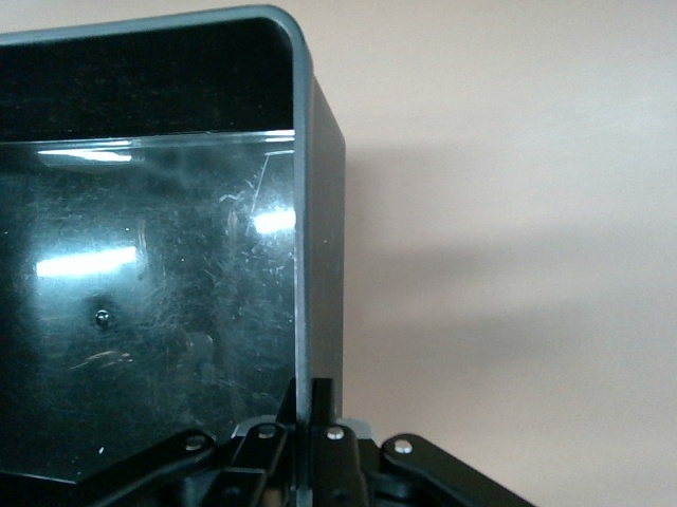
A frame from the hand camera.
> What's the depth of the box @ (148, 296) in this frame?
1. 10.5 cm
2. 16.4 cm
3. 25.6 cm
3
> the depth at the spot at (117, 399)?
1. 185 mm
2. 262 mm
2
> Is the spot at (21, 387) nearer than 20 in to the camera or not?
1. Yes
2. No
1
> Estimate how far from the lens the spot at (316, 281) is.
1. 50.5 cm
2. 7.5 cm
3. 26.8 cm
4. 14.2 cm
4
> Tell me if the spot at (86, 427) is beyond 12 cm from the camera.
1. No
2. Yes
2
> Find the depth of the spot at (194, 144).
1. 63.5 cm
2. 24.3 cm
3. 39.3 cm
2
